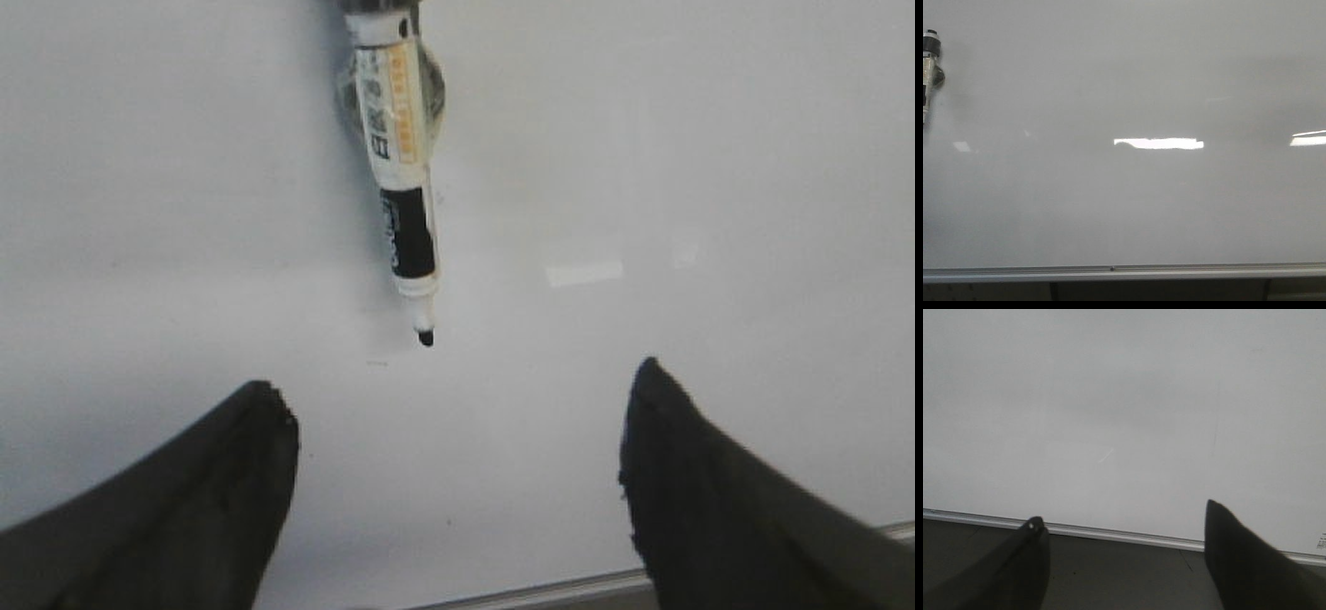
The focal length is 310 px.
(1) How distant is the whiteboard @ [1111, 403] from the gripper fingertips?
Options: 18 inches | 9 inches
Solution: 9 inches
